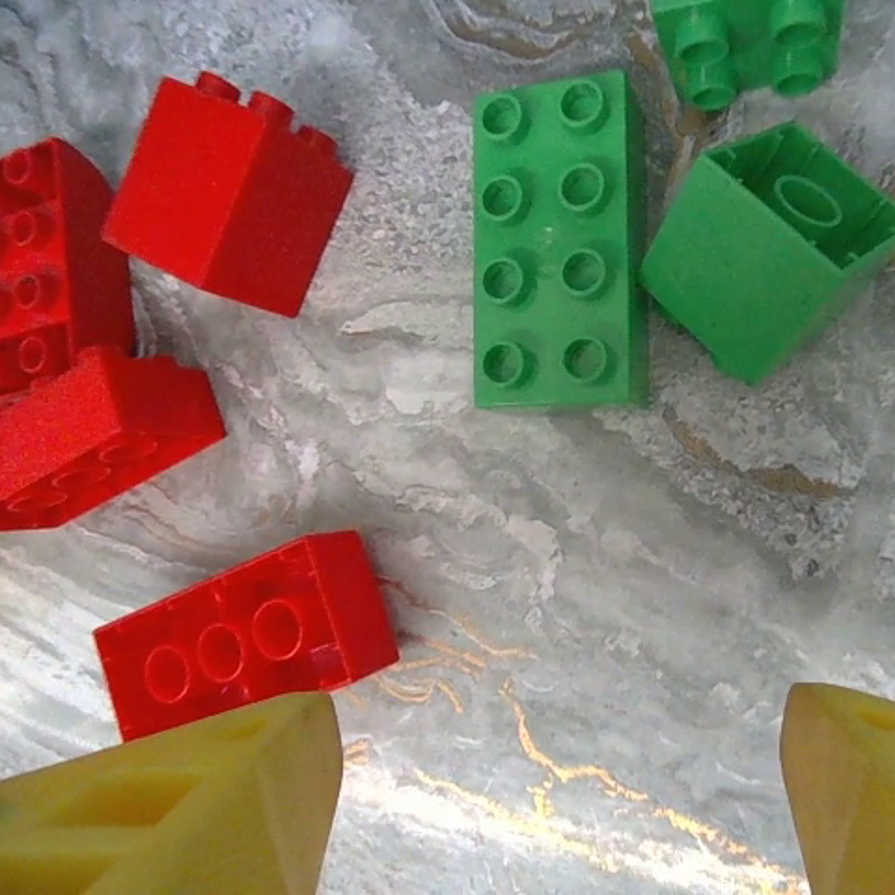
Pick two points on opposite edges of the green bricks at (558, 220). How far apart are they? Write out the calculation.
Actual size ≈ 6.4 cm
Edge pixels: (556, 81), (561, 409)
Apparent size = √((561 - 556)² + (409 - 81)²) = 328 px
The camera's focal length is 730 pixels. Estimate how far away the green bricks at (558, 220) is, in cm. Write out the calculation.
Distance from the camera = focal length · actual size / apparent size = 730 · 6.4 / 328 = 14.2 cm
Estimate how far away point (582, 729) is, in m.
0.154
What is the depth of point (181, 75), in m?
0.194
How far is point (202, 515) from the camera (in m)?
0.187
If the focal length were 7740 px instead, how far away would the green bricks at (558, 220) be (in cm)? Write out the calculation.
Distance from the camera = focal length · actual size / apparent size = 7740 · 6.4 / 328 = 151.0 cm
